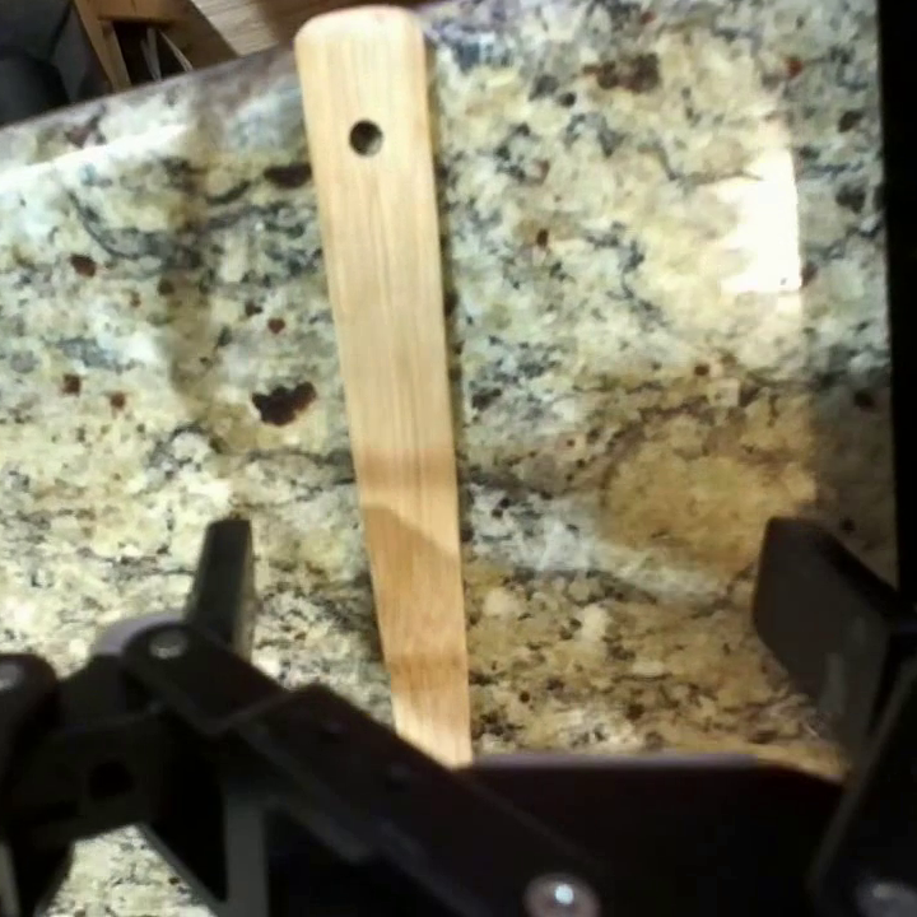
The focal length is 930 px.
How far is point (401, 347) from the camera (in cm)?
19.8
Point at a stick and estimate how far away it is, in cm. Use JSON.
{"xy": [399, 383], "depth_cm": 20.2}
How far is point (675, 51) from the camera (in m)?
0.183
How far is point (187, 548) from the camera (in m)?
0.229
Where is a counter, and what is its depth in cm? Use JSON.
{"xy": [23, 383], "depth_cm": 21.4}
